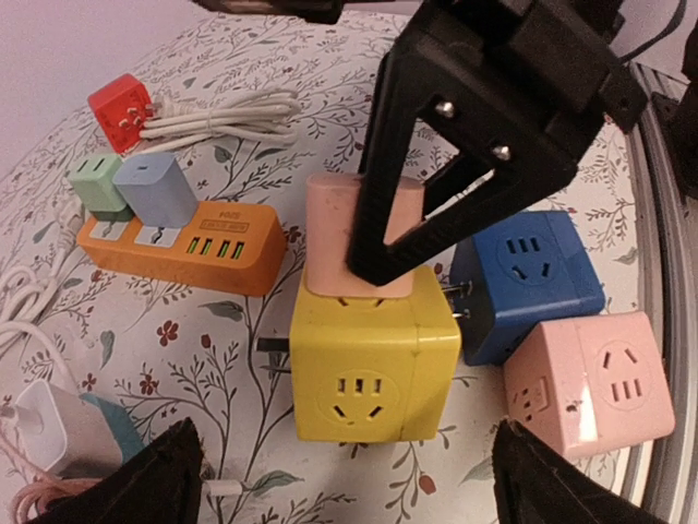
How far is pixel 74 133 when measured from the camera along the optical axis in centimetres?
38.9

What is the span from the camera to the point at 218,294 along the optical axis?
22.8cm

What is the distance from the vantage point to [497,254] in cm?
15.8

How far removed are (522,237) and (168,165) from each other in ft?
0.638

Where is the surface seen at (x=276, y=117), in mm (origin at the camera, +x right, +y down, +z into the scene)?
(-59, -120, 299)

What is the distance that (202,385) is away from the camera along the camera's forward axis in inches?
7.61

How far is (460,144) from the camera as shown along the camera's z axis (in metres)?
0.108

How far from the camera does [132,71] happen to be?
0.480 m

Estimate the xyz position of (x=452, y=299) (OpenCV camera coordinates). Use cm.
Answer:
(5.8, 2.3, 19.6)

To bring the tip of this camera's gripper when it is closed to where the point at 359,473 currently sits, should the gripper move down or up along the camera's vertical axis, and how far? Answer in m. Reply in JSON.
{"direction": "down", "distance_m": 0.053}

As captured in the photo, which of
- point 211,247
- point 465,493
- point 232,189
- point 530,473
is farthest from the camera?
point 232,189

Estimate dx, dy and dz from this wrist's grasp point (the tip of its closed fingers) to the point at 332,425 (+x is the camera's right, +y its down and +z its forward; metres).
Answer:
(-0.006, 0.013, 0.040)

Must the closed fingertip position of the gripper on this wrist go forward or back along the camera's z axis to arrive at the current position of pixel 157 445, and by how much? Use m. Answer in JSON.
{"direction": "back", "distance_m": 0.019}

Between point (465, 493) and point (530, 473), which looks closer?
point (530, 473)

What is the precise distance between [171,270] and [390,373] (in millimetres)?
163

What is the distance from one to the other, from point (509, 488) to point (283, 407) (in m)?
0.131

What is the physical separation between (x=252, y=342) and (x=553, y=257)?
0.167m

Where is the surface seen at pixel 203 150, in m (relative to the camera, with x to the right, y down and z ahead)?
(-0.132, -0.100, 0.319)

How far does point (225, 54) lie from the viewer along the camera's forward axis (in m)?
0.454

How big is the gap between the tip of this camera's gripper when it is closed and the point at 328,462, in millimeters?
88

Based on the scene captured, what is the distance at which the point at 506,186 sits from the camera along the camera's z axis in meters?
0.104

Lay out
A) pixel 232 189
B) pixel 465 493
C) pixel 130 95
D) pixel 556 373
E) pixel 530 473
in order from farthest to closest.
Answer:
pixel 130 95, pixel 232 189, pixel 465 493, pixel 556 373, pixel 530 473

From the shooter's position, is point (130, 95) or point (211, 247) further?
point (130, 95)

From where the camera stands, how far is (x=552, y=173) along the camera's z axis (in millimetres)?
96

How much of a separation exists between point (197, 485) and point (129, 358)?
0.499 feet

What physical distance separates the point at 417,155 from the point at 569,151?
0.652 feet

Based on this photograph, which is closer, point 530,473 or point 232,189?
point 530,473
